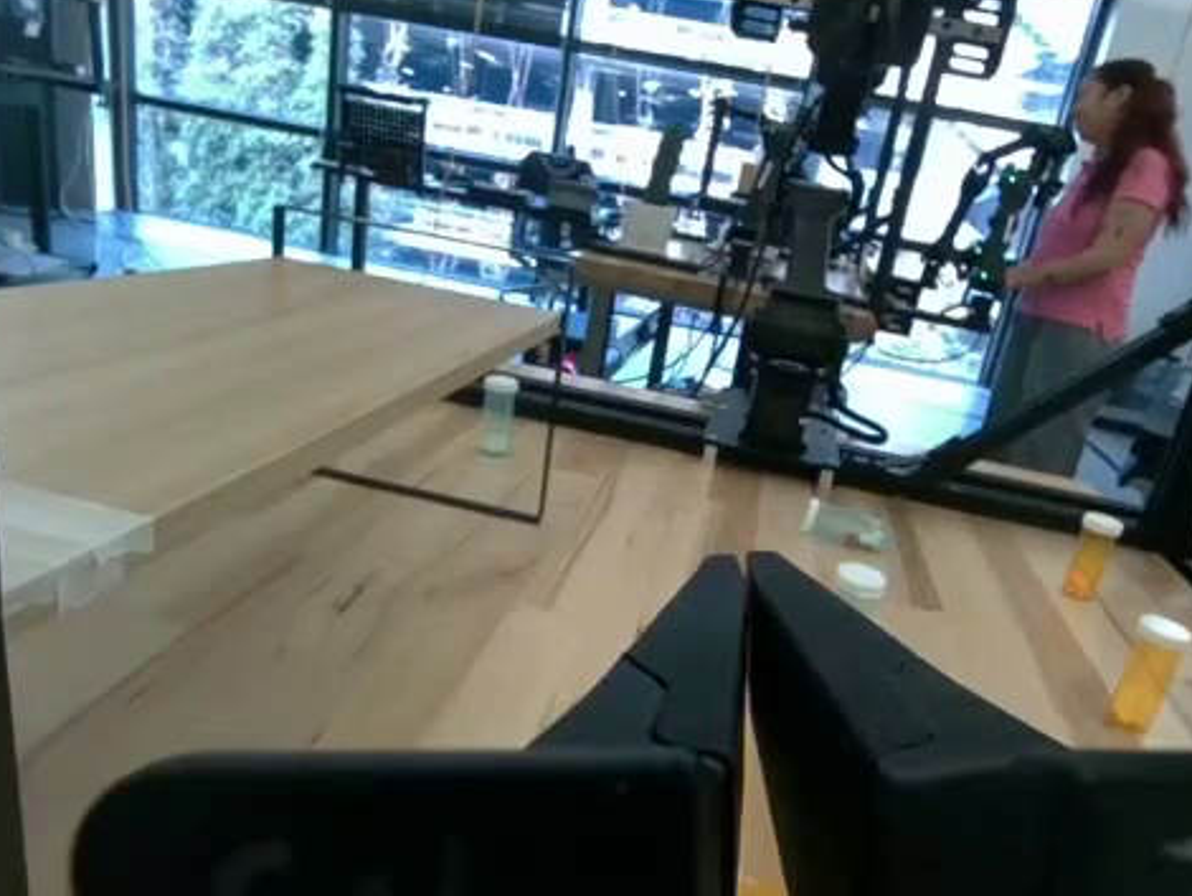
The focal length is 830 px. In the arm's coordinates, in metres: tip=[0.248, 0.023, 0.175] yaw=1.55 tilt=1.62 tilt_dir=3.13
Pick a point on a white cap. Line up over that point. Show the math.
White cap: at (1160, 630)
Where the gripper would land: below the picture
Error right in the picture ~ 0.286 m
Error up in the picture ~ 0.297 m
Picture right, in the arm's axes = (cos(yaw), sin(yaw)) = (cos(1.55), sin(1.55)) = (0.021, 1.000)
Picture up, in the arm's axes = (-sin(yaw), cos(yaw)) = (-1.000, 0.021)
Move = error right * picture right + error up * picture up = 0.286 * (0.021, 1.000) + 0.297 * (-1.000, 0.021) = (-0.291, 0.292) m
Target = tip + move = (0.248, 0.023) + (-0.291, 0.292) = (-0.043, 0.315) m
Distance to move = sqrt((-0.291)**2 + 0.292**2) = 0.412 m
Already lined up (within 0.02 m)? 0.412 >= 0.02, so no
